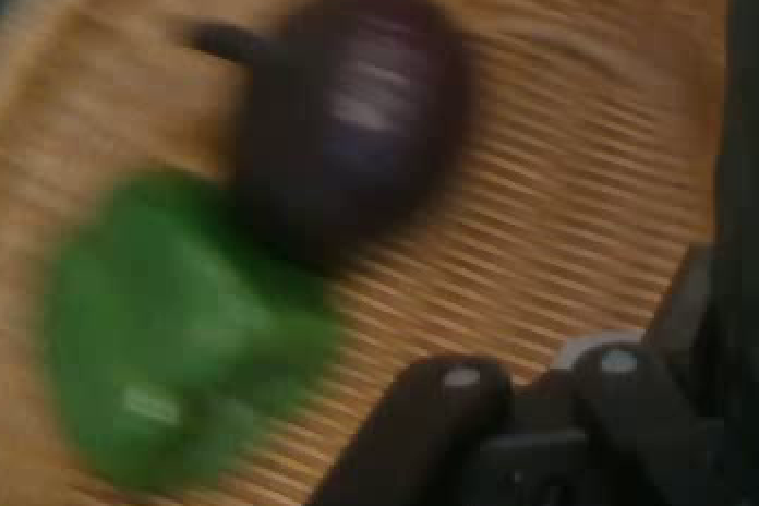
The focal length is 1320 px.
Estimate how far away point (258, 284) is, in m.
0.353
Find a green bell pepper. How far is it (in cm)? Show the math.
Pixel: (186, 336)
Edge pixels: (66, 240), (263, 429)
Size in the image = √((263 - 66)² + (429 - 240)²) = 273 px
Actual size ≈ 7.4 cm
Depth = focal length · actual size / size in the image = 1320 · 7.4 / 273 = 35.8 cm
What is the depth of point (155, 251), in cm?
35.0
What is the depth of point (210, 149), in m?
0.410
